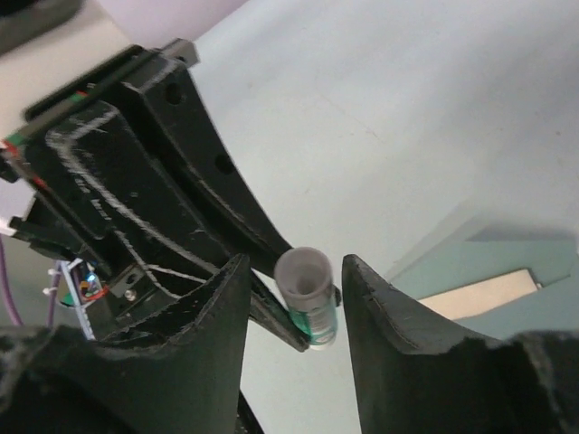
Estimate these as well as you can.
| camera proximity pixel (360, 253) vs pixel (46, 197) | Pixel (46, 197). |
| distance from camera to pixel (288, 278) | 0.133m. |
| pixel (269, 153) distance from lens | 0.530m. |
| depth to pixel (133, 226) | 0.157m. |
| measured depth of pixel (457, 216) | 0.417m. |
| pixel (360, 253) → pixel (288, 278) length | 0.312m. |
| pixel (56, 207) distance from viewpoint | 0.143m. |
